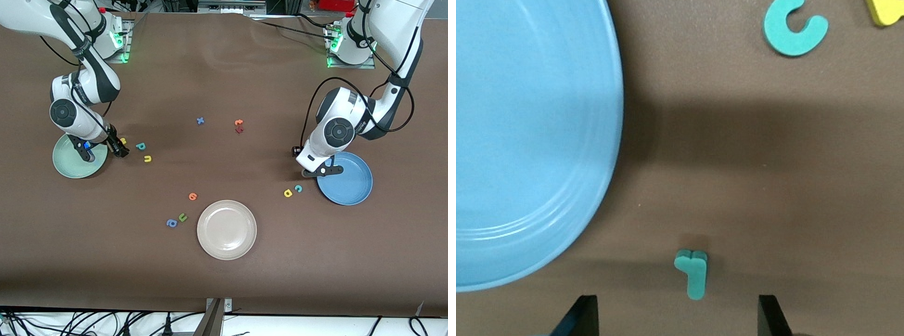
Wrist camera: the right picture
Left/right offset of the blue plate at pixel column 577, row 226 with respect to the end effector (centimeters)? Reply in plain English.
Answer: Seen from the wrist camera, the blue plate at pixel column 577, row 226 is offset from the fingertips by 4.2 cm left.
